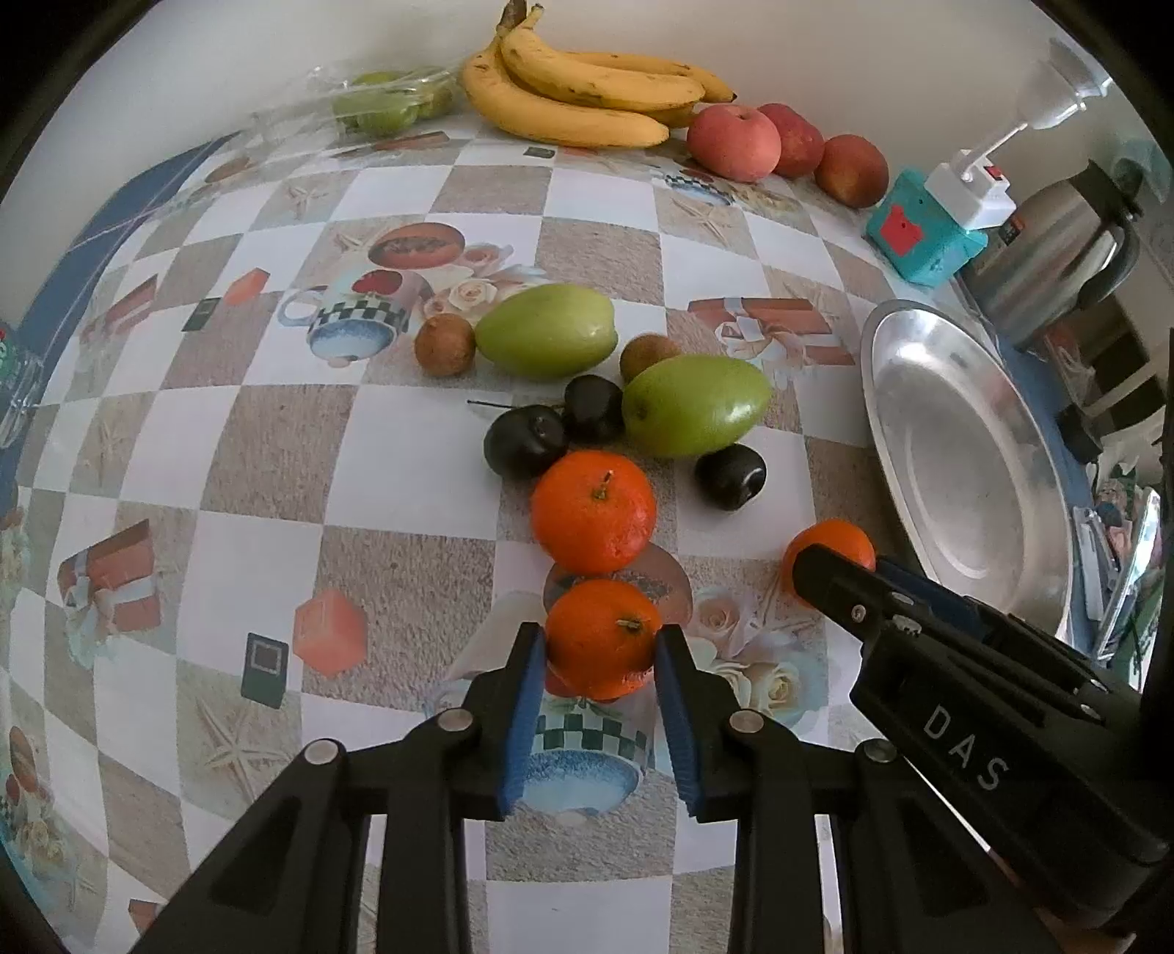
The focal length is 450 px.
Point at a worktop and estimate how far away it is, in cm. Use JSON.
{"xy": [410, 507], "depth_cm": 15.3}
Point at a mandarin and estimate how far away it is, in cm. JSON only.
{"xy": [601, 635], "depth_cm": 12.1}
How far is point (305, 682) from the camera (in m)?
0.125
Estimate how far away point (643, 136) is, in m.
0.240
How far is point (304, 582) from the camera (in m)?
0.137
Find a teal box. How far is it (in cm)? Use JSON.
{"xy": [917, 235], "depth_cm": 24.1}
